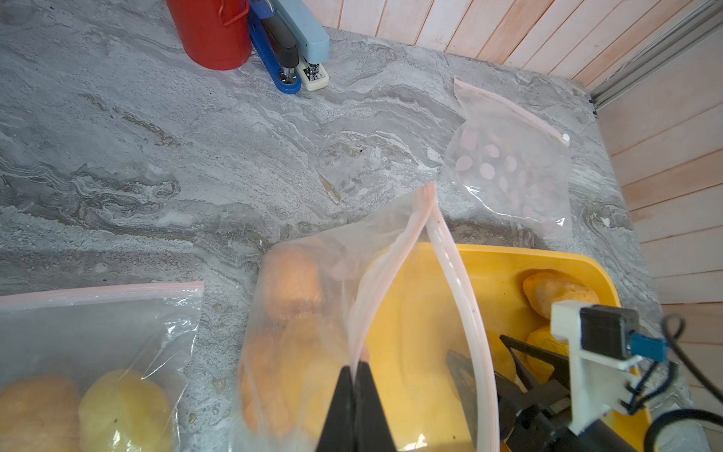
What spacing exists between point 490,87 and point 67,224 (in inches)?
25.43

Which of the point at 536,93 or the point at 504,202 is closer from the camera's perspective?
the point at 504,202

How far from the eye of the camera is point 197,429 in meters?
0.245

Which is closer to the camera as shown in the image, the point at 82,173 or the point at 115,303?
the point at 115,303

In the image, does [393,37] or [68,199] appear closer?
[68,199]

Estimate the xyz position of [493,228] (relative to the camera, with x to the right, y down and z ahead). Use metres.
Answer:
(0.217, -0.003, 0.395)

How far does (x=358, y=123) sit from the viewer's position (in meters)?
0.384

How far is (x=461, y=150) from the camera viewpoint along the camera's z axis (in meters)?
0.419

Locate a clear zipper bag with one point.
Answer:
(313, 274)

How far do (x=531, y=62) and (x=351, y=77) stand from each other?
1.279 feet

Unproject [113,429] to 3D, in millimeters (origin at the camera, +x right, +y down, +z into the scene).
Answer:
(-180, 139, 188)

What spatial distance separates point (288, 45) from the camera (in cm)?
31.5

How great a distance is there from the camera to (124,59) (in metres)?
0.321

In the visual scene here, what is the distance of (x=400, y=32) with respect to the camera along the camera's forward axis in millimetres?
440

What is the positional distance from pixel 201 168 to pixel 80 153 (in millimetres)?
122

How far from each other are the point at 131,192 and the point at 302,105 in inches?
9.15

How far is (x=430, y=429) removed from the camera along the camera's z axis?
0.283 metres

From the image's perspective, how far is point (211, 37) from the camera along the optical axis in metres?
0.308
